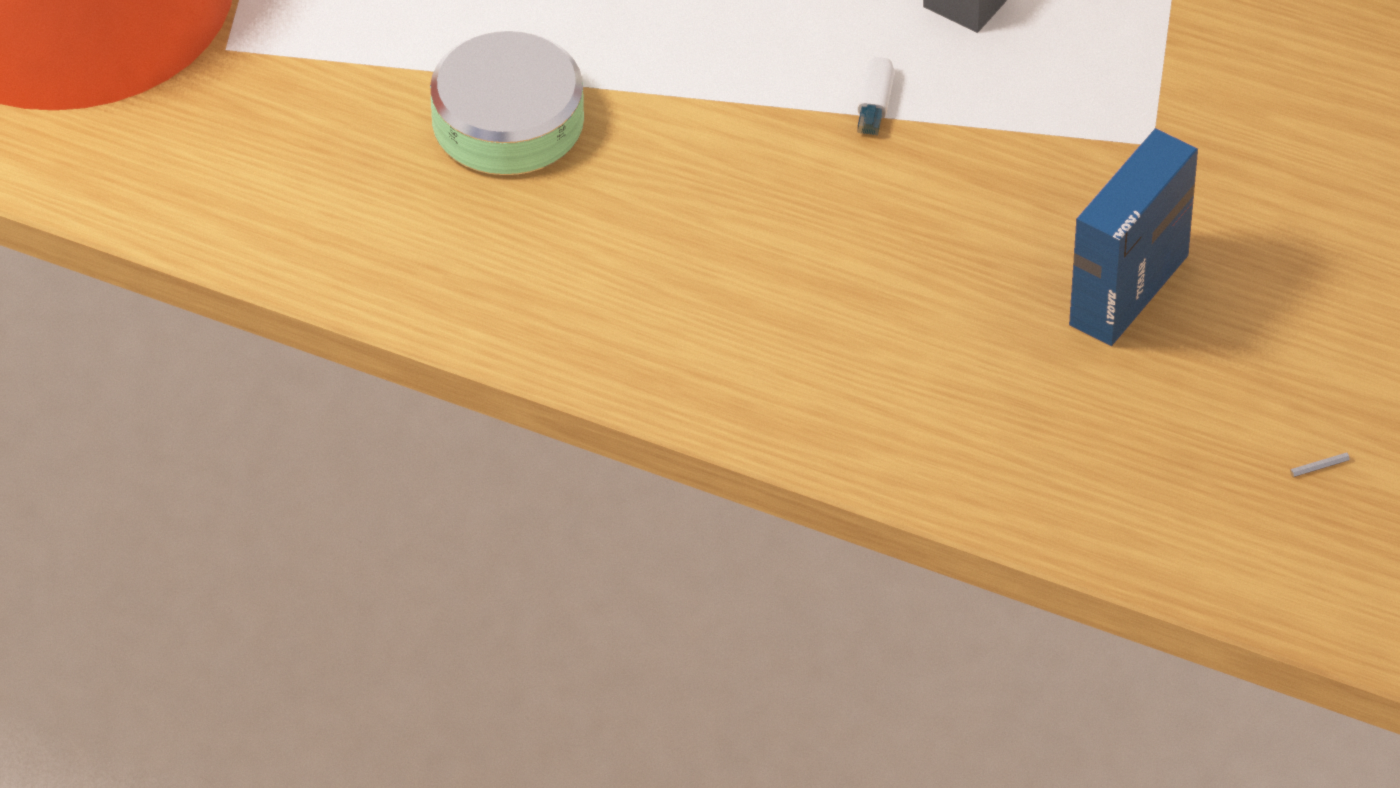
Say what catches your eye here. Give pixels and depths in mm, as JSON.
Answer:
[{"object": "can", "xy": [507, 102], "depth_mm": 3192}]

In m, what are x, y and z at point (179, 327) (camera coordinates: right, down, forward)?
(-0.367, -0.047, 4.066)

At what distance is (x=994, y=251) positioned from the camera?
3167mm

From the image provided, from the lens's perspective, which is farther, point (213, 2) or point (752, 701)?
point (752, 701)

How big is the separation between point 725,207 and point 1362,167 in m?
0.35

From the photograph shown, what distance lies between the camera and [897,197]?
10.475 feet

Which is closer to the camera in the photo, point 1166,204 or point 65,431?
point 1166,204

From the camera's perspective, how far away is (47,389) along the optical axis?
4.03m

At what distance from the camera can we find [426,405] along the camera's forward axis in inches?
158.19

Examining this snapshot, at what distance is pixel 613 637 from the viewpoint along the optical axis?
3.88 m

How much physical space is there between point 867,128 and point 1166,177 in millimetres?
208

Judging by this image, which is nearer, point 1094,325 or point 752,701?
point 1094,325

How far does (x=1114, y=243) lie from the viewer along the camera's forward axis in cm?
305.9

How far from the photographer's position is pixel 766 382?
122.29 inches

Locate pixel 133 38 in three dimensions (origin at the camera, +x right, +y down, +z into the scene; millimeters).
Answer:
(-315, -198, 3210)

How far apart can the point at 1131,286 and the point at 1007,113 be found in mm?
174

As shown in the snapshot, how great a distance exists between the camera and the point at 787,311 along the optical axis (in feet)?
10.30

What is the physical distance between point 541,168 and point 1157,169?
1.157 feet
